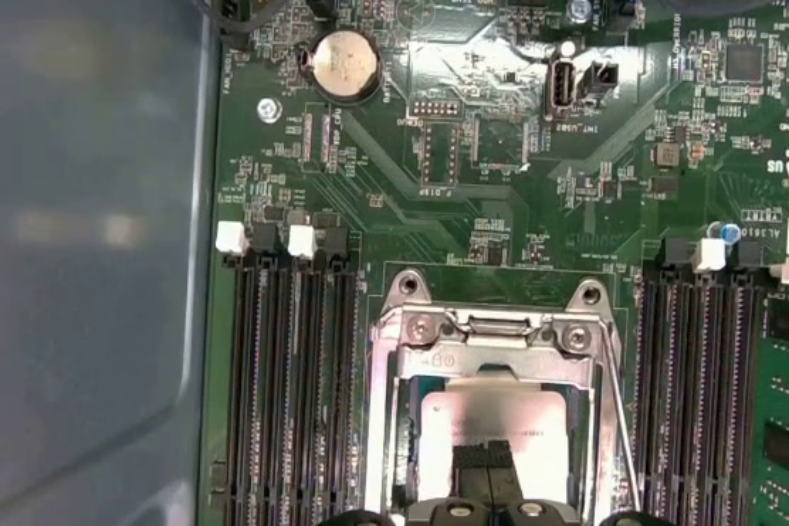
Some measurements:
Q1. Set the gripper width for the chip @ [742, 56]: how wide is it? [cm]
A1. 1.1 cm

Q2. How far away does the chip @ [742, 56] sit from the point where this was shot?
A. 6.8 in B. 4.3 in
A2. A

